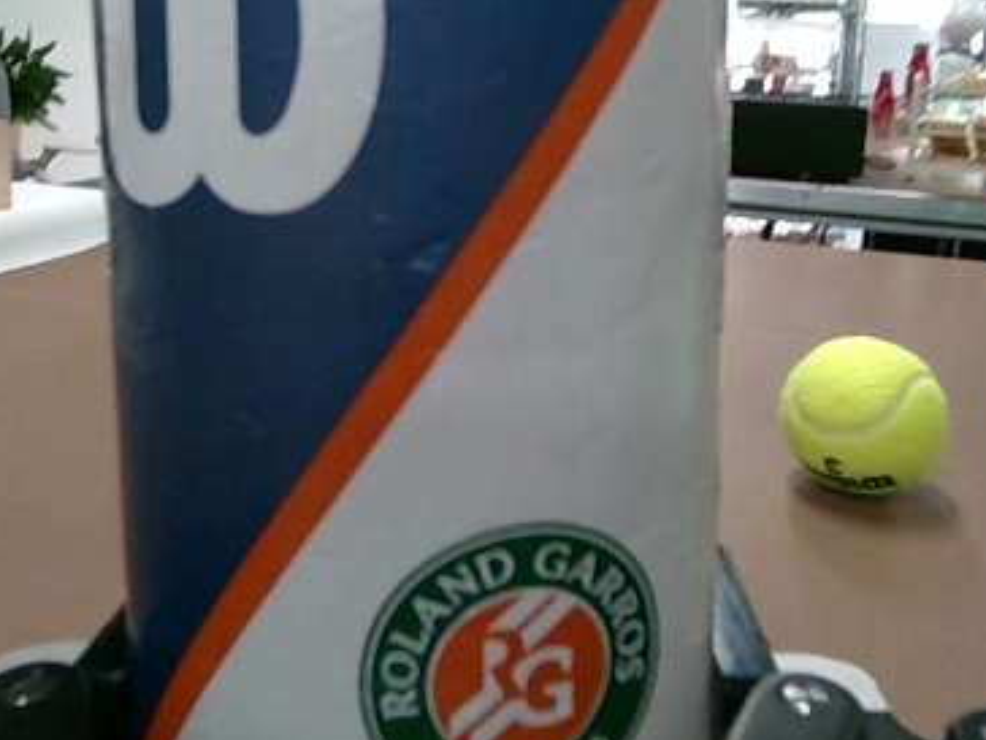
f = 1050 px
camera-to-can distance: 8.9 centimeters
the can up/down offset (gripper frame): up 6.7 centimeters
